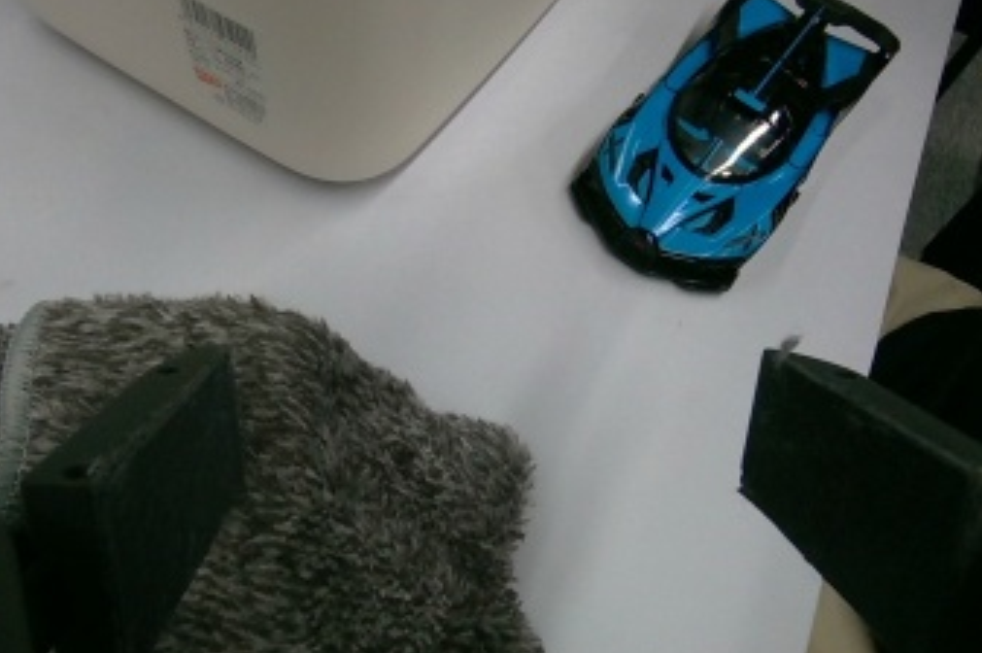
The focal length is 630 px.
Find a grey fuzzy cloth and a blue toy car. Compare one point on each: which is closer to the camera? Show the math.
Grey fuzzy cloth: pixel (354, 587), depth ≈ 11.5 cm
Blue toy car: pixel (683, 188), depth ≈ 21.7 cm
Depths: 11.5 < 21.7
Closer: grey fuzzy cloth
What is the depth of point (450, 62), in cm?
20.7
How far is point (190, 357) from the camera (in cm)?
9.1
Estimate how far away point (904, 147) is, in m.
0.28
